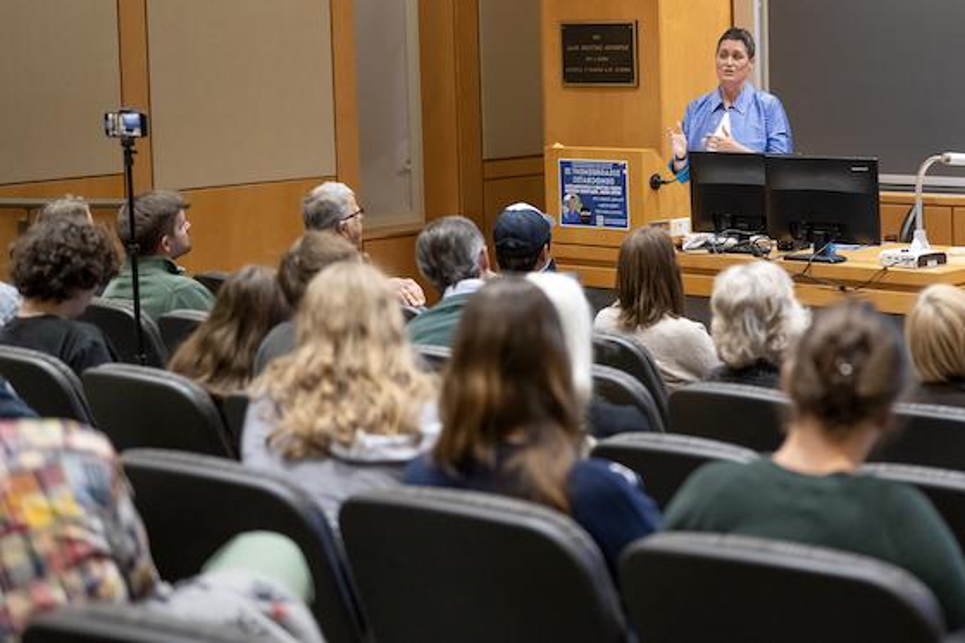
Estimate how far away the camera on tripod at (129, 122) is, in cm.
589.8
